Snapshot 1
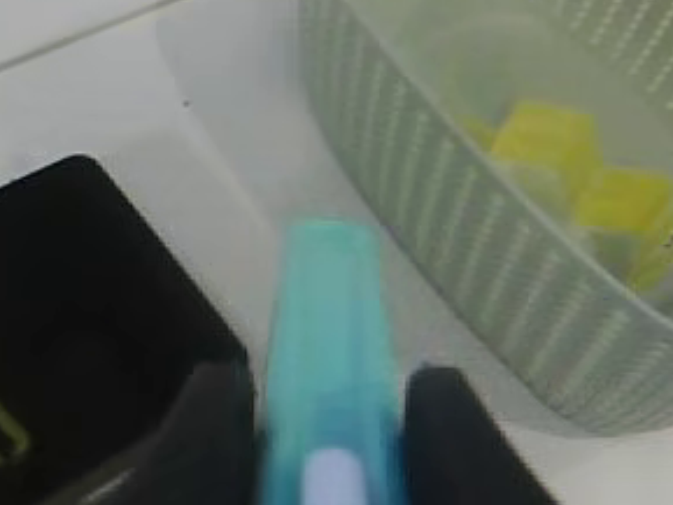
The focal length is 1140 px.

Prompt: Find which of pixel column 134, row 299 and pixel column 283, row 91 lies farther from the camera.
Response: Pixel column 283, row 91

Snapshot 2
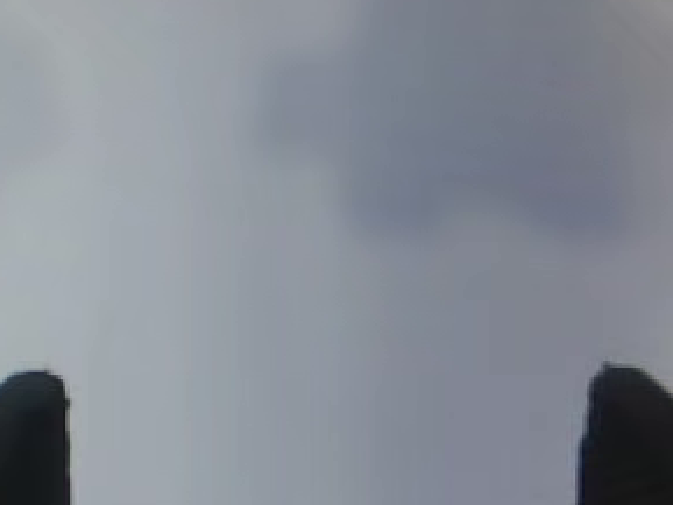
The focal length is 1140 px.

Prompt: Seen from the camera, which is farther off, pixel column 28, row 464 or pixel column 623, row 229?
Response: Pixel column 623, row 229

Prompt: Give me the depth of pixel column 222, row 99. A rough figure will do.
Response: Around 267 mm

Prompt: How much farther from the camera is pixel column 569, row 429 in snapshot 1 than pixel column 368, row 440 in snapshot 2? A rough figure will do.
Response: 115 mm

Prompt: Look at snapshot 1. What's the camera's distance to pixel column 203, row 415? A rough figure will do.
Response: Around 107 mm

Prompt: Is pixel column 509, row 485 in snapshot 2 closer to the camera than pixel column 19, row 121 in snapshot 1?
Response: Yes

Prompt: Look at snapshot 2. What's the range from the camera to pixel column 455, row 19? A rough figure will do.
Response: Around 274 mm

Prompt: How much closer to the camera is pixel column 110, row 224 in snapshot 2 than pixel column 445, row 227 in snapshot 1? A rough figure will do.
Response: 94 mm

